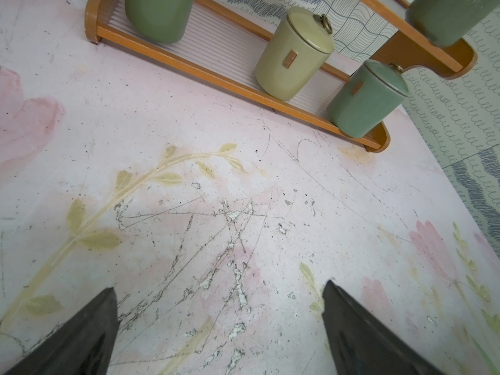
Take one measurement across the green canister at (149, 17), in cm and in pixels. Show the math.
Physical size ≈ 7.0 cm
Edge pixels: (127, 17), (188, 17)
Size in pixels = 188 − 127 = 61 px
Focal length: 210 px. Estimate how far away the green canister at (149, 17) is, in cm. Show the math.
Distance from the camera = focal length × physical size ÷ size in pixels = 210 × 7.0 ÷ 61 = 24.1 cm
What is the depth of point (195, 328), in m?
0.17
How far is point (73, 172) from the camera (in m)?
0.18
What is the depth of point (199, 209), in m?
0.22
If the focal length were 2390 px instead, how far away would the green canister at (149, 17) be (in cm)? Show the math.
Distance from the camera = focal length × physical size ÷ size in pixels = 2390 × 7.0 ÷ 61 = 274.3 cm
